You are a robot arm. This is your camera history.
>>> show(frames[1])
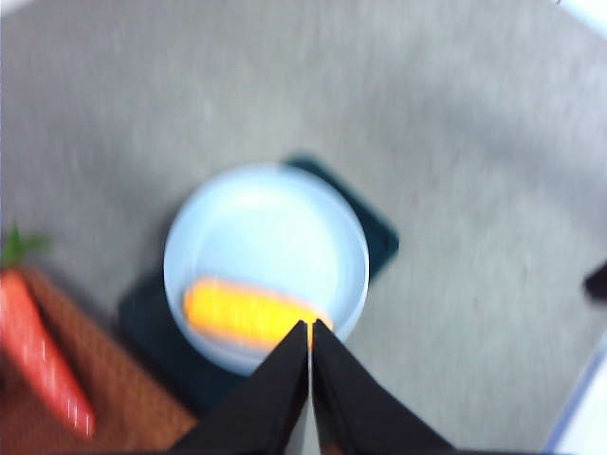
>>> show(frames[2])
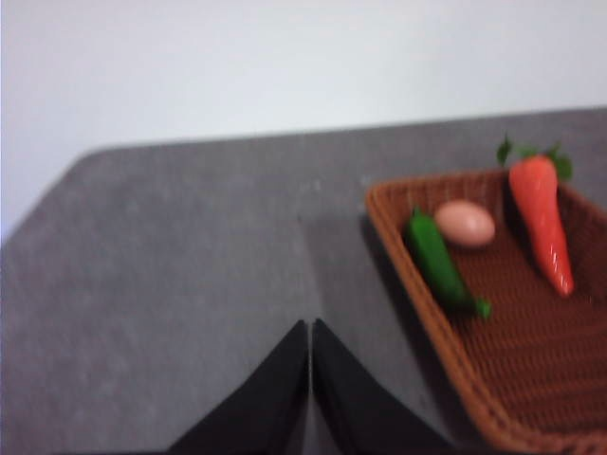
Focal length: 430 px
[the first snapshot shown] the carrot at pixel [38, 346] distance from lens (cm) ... 34.5
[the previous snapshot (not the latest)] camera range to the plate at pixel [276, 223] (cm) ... 47.8
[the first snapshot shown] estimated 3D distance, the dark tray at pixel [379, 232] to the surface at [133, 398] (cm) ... 29.5
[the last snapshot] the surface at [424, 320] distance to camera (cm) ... 28.4
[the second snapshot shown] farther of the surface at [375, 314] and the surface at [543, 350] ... surface at [375, 314]
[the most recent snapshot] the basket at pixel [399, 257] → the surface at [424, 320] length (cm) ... 6.4
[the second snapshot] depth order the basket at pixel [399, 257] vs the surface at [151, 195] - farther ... surface at [151, 195]
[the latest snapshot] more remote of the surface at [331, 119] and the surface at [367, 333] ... surface at [331, 119]
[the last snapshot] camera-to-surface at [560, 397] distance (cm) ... 28.3
